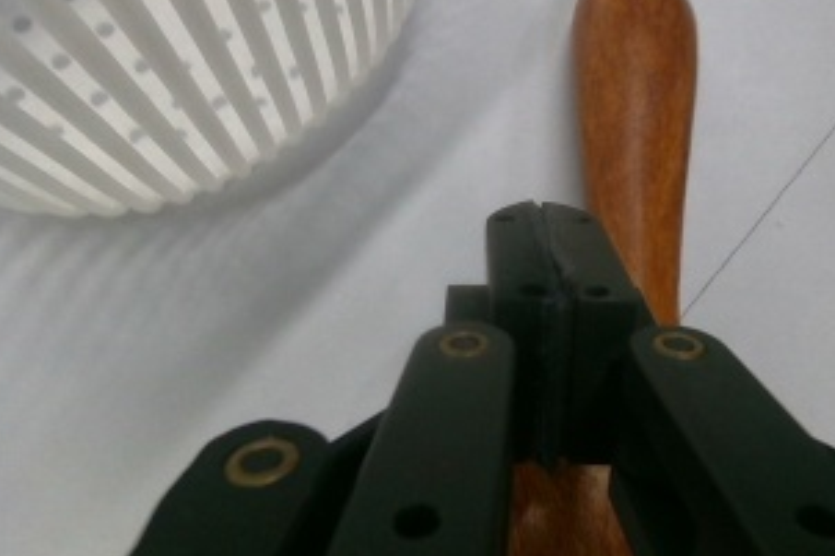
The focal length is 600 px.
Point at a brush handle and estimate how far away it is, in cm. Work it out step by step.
Location: (634, 37)
Edges: (584, 152), (687, 152)
Size in pixels = 687 - 584 = 103 px
Real size: about 2.2 cm
Distance = focal length * real size / size in pixels = 600 * 2.2 / 103 = 12.8 cm
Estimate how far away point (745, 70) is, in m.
0.157
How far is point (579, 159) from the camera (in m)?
0.146
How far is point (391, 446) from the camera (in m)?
0.062
